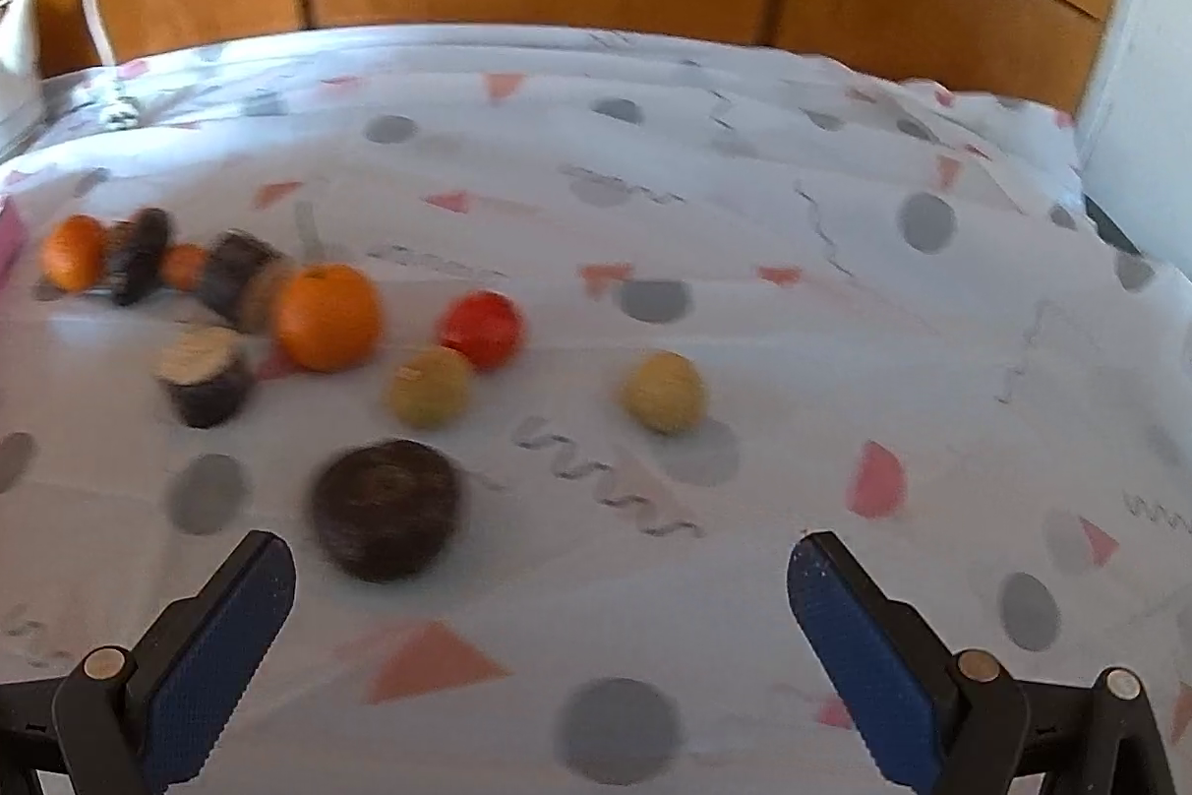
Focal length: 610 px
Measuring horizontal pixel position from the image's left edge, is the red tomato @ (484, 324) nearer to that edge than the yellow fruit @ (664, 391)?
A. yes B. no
A

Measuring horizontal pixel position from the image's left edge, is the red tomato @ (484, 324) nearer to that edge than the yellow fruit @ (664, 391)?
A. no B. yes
B

